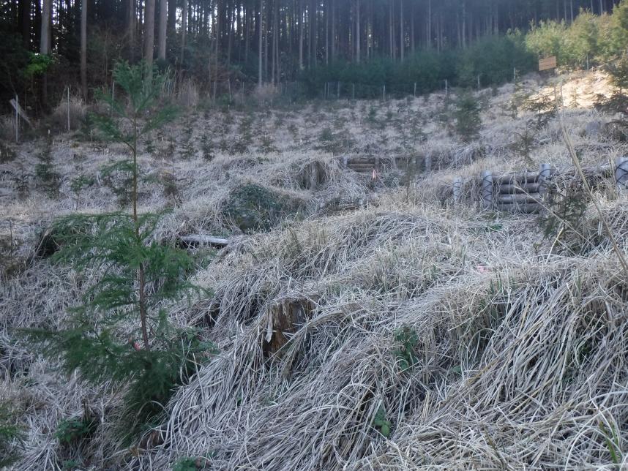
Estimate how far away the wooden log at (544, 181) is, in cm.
603.3
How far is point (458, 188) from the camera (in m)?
7.176
